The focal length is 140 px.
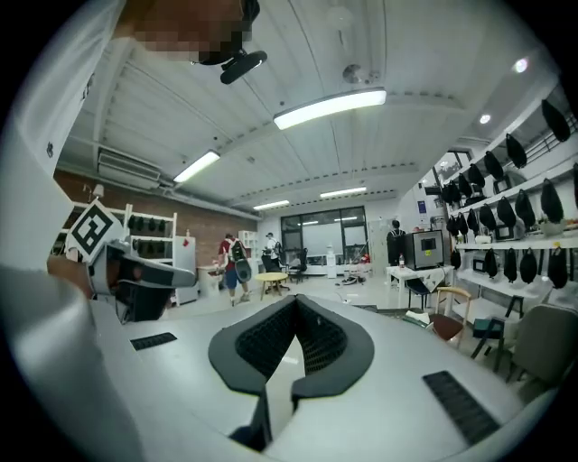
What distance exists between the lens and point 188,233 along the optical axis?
2.804 m

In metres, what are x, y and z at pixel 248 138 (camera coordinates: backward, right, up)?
(-1.726, -0.705, 1.342)

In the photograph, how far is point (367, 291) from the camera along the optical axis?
2.803 m

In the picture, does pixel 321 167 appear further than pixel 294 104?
Yes

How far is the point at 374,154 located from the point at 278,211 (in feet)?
13.987

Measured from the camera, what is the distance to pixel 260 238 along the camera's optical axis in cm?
583.5

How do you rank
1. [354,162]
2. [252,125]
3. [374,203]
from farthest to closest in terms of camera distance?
[374,203], [354,162], [252,125]

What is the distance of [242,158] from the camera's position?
2.339m

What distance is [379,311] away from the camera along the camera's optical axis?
828 millimetres

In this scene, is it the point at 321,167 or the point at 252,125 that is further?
the point at 321,167

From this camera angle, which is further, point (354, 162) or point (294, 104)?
point (354, 162)

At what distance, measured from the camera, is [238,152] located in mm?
2172

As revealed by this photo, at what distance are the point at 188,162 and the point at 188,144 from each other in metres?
0.560

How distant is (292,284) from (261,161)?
351.7 centimetres

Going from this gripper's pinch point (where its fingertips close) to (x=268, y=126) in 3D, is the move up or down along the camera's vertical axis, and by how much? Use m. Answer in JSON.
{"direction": "up", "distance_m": 1.488}

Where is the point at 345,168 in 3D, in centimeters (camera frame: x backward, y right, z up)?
(-293.5, 114.9, 143.5)

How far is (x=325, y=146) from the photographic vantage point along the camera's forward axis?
2204 millimetres

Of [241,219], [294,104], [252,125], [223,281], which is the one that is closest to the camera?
[294,104]

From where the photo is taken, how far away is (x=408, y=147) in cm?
198.9

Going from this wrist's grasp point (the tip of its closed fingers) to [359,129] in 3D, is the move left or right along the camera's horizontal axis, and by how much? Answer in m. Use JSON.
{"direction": "right", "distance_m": 1.014}

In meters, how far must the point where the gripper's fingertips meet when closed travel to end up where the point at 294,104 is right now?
2.018

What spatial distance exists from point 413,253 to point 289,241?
15.298ft

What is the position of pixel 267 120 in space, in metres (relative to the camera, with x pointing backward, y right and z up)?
(-1.560, -0.398, 1.506)

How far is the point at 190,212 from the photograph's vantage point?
3227mm

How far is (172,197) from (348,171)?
427.9 cm

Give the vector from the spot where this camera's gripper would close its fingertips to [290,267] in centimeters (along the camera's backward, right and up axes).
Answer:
(-458.9, -21.0, -130.9)

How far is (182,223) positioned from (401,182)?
648.7cm
